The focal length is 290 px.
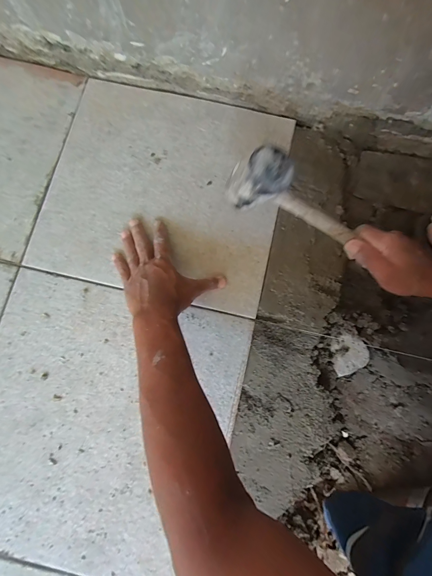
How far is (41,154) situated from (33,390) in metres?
0.406

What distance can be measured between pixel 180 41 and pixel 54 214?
342 millimetres

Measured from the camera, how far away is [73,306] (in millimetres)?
464

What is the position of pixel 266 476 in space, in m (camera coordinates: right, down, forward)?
(0.075, 0.281, 0.427)

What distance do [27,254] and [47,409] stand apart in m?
0.252

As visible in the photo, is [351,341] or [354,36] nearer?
[354,36]

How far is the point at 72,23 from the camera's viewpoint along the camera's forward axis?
45.8 centimetres

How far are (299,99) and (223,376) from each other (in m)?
0.478

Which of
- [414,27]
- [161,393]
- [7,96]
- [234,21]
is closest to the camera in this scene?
[161,393]

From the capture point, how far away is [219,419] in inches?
17.13

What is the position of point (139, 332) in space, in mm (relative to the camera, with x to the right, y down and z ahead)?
(-93, 54, 346)

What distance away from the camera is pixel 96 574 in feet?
1.307

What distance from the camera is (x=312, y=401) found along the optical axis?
450 millimetres

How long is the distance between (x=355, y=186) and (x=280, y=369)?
36.5 centimetres

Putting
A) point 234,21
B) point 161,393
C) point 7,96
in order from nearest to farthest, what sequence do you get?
1. point 161,393
2. point 234,21
3. point 7,96

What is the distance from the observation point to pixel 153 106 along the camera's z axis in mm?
531

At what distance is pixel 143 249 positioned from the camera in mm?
450

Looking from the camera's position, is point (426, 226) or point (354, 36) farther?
point (426, 226)

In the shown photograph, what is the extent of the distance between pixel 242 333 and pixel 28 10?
0.615m

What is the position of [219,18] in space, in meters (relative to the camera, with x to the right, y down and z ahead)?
(0.004, -0.375, 0.400)

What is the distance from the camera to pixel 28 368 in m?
0.447

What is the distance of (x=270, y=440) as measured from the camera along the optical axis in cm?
43.6

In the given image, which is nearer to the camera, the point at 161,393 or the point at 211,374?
the point at 161,393
